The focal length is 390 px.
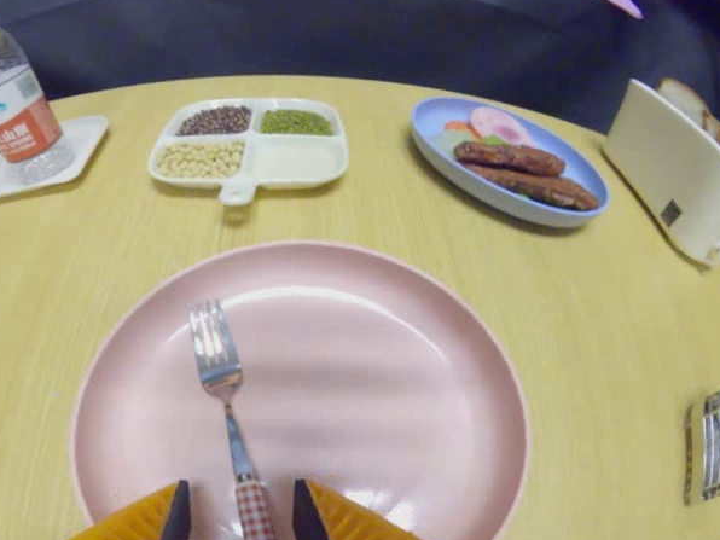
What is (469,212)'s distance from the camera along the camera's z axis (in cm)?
30.5

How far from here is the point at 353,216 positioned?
0.905 feet

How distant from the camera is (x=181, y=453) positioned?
0.456 feet

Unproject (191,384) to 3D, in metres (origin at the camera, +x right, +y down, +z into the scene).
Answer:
(-0.077, 0.062, 0.163)

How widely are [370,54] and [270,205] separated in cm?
44.7

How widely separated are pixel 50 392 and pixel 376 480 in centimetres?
17.7

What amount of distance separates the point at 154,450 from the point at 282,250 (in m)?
0.13

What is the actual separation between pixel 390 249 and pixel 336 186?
7.9 centimetres

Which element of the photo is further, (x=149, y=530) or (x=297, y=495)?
(x=297, y=495)

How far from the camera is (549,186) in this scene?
0.29 m

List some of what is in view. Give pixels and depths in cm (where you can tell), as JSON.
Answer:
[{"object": "metal fork", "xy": [233, 446], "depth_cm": 14.4}, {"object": "cream toaster", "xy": [683, 174]}, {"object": "water bottle", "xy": [6, 99]}, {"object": "pink plate", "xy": [402, 361], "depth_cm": 19.2}]

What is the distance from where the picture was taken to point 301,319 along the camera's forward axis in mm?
199

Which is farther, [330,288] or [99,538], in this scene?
[330,288]

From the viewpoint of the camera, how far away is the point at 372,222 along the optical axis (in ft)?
0.90

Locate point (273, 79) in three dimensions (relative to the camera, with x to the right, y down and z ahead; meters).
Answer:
(-0.090, -0.294, 0.450)

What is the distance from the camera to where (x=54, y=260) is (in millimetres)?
207

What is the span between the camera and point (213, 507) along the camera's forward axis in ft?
0.41

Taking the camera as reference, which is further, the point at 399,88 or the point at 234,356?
the point at 399,88
